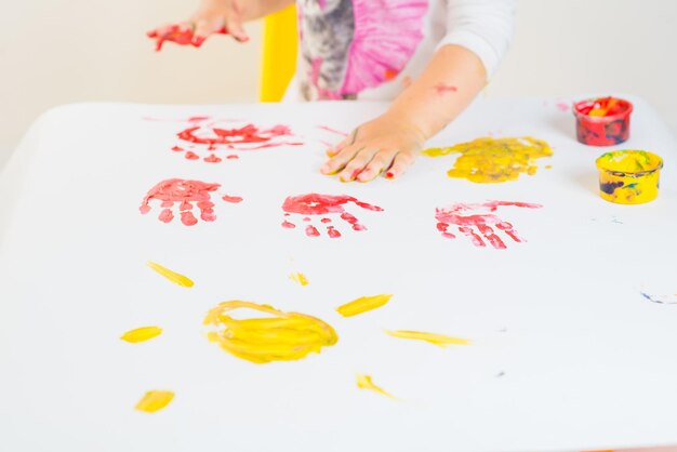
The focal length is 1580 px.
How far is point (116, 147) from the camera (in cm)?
170.0
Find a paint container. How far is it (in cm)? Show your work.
Pixel: (628, 176)
Edges: (599, 177), (659, 174)
Apparent size = √((659 − 599)² + (177 − 174)²) = 60 px
True size ≈ 5.8 cm
Depth = focal length × true size / apparent size = 1580 × 5.8 / 60 = 152.7 cm
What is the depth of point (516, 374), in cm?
127.9
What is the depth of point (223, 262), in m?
1.431
